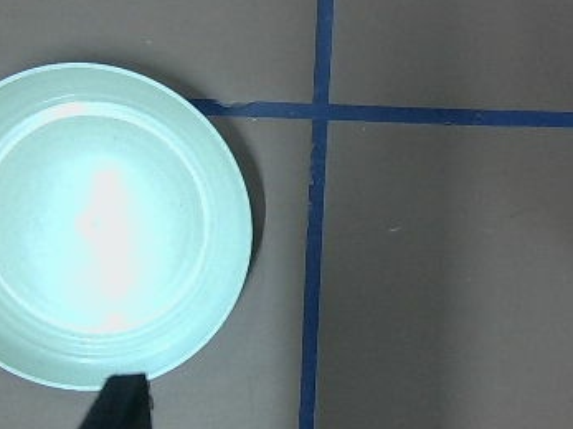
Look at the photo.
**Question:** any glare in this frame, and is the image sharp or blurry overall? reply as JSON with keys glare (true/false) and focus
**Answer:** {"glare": true, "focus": "fairly sharp"}

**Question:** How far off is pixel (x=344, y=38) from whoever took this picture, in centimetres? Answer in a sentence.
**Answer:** Pixel (x=344, y=38) sits about 46.5 centimetres away.

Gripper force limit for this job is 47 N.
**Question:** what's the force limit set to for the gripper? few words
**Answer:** 47 N

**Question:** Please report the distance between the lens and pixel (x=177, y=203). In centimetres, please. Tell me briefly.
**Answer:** About 47.6 centimetres.

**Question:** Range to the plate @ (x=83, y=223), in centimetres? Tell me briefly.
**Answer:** Estimated at 47.9 centimetres.

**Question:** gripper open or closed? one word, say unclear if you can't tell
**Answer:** Unclear

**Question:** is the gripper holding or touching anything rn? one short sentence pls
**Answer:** It doesn't look to be holding anything, though the dark tip at the bottom edge is right by the plate's rim and may be touching it.

